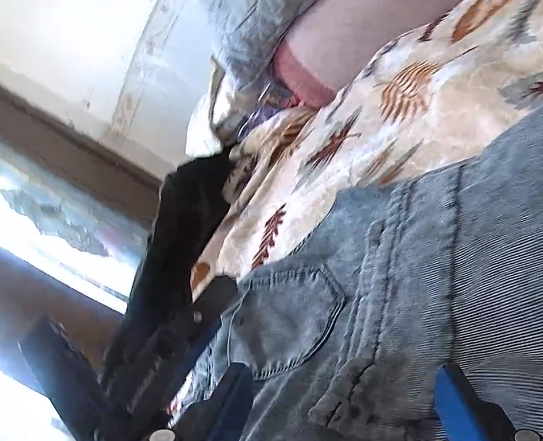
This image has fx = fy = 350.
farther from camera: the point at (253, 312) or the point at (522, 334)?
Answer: the point at (253, 312)
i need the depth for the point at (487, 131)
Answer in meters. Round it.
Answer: about 0.23 m
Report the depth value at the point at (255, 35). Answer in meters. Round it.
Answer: about 0.72 m
